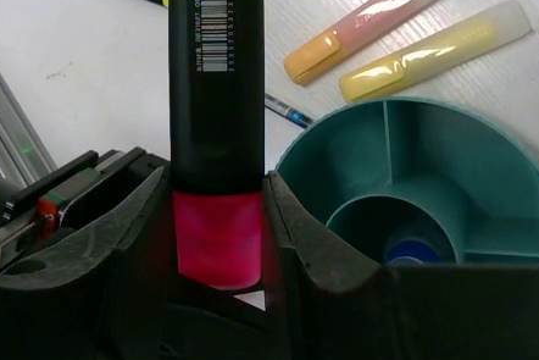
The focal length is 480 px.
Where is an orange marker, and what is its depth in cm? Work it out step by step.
Position in the image: (362, 23)
Edge pixels: (353, 10), (374, 41)
Size in pixels = sqrt((374 - 353)^2 + (41 - 10)^2) = 37 px
Physical size: about 2.5 cm
Distance = focal length * physical size / size in pixels = 480 * 2.5 / 37 = 32.4 cm
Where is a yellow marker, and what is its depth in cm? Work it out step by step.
Position in the image: (435, 49)
Edge pixels: (426, 36), (441, 72)
Size in pixels = sqrt((441 - 426)^2 + (72 - 36)^2) = 39 px
Physical size: about 2.5 cm
Distance = focal length * physical size / size in pixels = 480 * 2.5 / 39 = 30.8 cm
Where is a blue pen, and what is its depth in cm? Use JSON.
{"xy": [285, 110], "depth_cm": 35.6}
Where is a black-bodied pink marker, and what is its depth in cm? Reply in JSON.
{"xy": [216, 73], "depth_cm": 12.8}
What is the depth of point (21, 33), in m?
0.514
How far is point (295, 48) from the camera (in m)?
0.358
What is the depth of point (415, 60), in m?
0.307
